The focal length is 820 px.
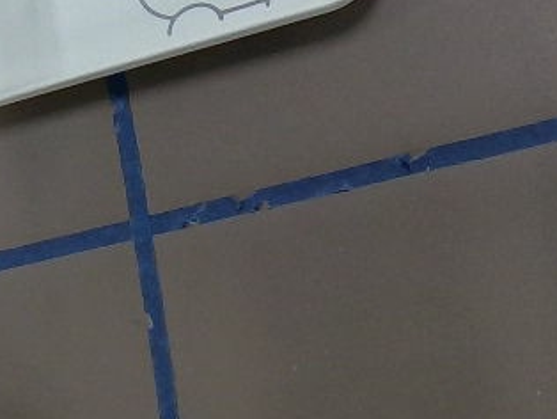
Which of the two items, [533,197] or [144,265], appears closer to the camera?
[533,197]

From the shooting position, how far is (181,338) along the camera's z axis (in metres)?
0.379

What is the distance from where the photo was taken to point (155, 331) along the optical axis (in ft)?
1.258

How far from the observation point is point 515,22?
35.6cm

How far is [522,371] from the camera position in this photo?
336mm

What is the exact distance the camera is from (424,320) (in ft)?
1.147

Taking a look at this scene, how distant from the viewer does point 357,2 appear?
0.378 m

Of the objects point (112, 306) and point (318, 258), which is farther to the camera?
point (112, 306)

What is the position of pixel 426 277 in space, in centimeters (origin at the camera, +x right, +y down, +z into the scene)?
(6.4, 3.0, 35.2)

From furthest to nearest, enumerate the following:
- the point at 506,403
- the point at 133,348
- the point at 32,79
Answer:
the point at 32,79
the point at 133,348
the point at 506,403

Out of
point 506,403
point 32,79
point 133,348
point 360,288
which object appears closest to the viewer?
point 506,403

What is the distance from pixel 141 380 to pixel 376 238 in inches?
5.08

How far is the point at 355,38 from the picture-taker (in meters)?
0.376

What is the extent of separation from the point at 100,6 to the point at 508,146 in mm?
210

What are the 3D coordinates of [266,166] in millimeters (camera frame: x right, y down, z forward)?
(-5, -20, 379)

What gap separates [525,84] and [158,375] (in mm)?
210

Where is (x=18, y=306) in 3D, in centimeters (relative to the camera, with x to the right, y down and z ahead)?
(-12.8, 4.8, 40.6)

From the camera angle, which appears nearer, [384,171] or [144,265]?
[384,171]

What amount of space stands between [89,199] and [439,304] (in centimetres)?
17.5

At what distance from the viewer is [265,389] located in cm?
36.5

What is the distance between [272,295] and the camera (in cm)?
37.0

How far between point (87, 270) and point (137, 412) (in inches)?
2.85

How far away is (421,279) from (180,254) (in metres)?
0.113
